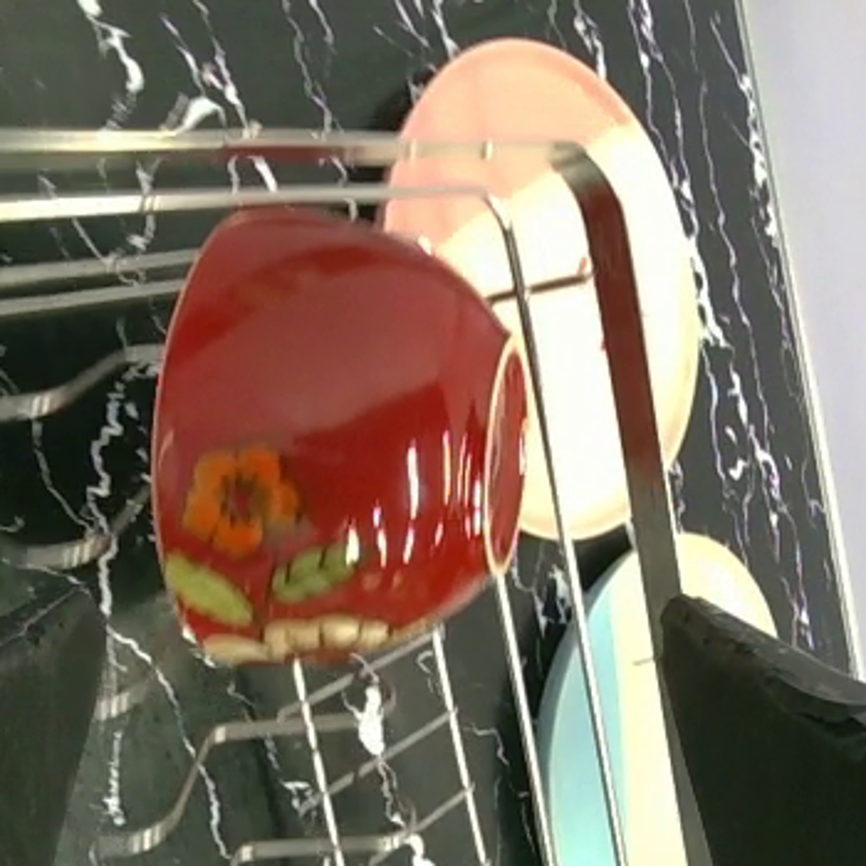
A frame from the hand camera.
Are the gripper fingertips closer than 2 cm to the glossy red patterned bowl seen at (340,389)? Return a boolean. false
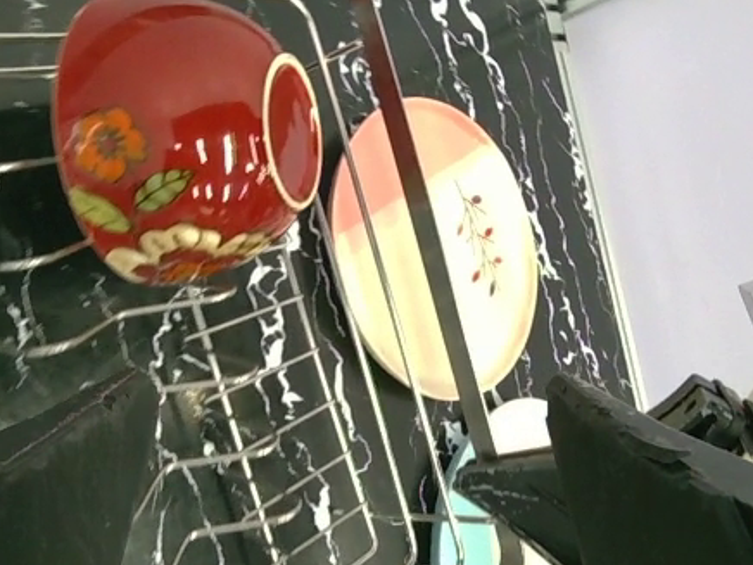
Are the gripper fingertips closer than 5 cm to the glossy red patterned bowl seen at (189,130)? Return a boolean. false
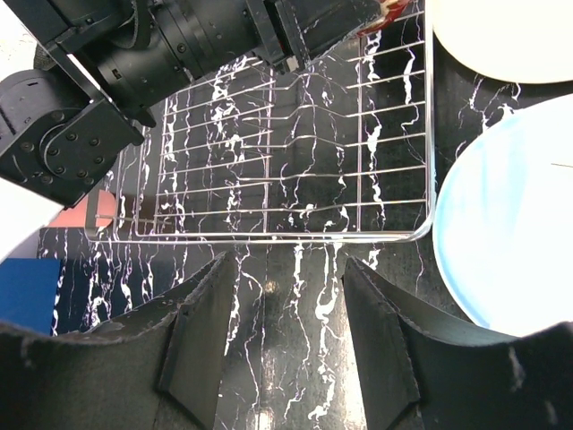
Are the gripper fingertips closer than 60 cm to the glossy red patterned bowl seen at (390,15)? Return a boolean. true
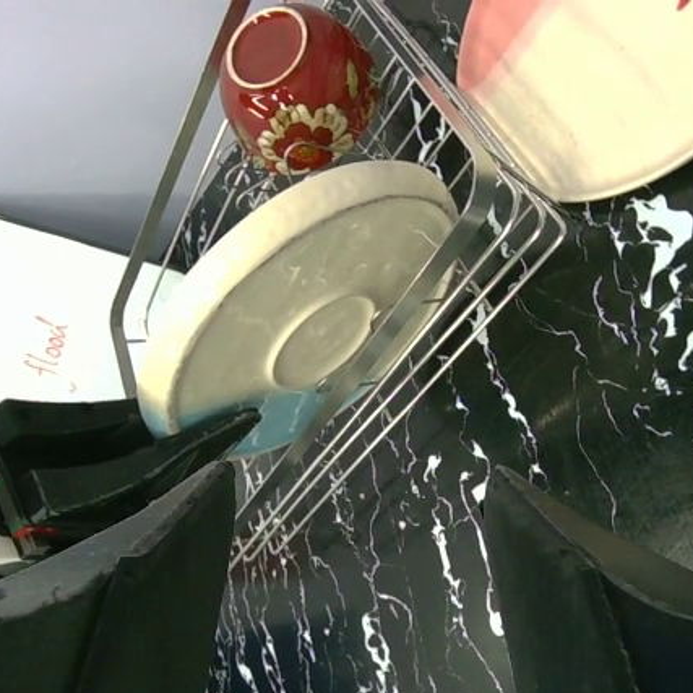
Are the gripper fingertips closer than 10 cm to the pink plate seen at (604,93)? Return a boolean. false
